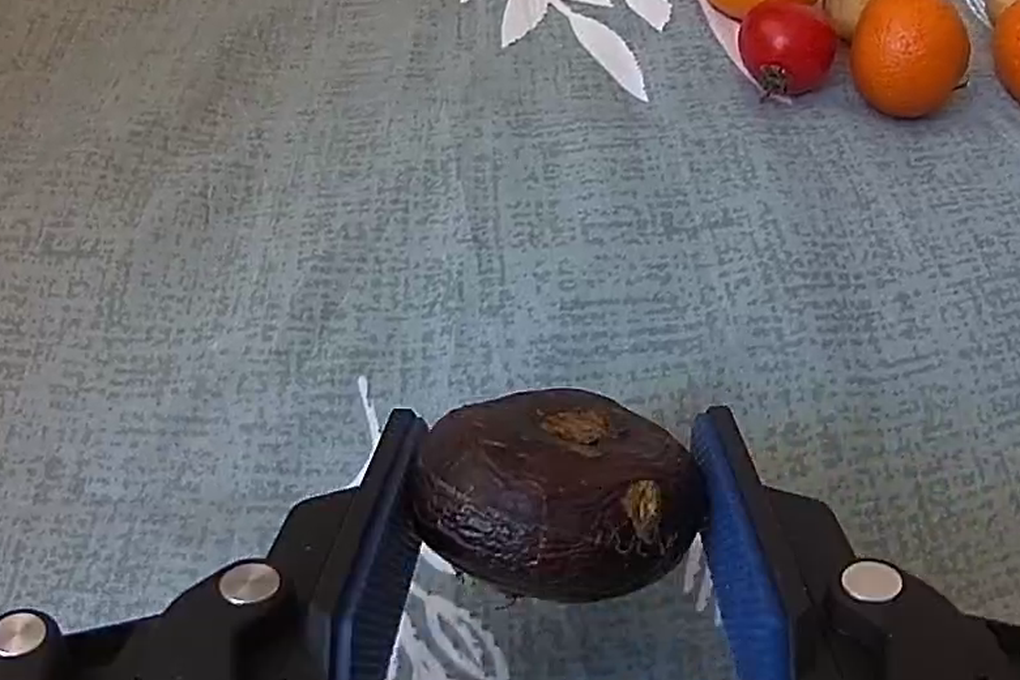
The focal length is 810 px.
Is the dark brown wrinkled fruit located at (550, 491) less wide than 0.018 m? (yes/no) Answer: no
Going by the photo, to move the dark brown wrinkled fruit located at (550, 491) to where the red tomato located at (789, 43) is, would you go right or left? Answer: right
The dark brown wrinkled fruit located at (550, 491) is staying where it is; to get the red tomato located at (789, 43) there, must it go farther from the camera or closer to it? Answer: closer
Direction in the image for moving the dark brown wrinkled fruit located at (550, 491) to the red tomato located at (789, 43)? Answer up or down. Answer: up
